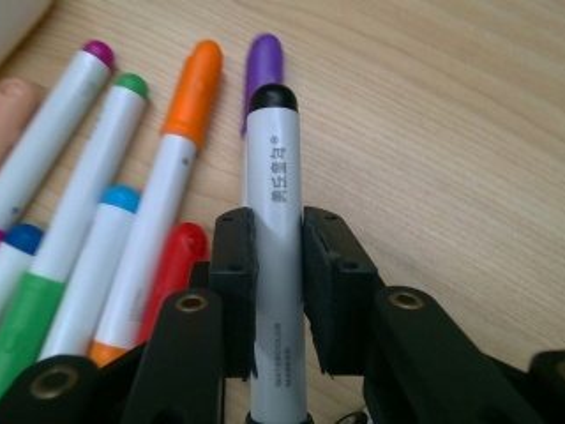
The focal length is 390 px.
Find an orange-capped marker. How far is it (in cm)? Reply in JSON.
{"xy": [184, 128], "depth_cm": 14.8}
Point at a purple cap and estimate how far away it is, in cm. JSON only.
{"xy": [265, 68], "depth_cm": 15.1}
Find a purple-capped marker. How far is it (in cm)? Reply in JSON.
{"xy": [2, 204], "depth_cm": 14.5}
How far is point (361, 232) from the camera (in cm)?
15.1
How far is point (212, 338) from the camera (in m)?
0.06
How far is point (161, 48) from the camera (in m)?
0.18
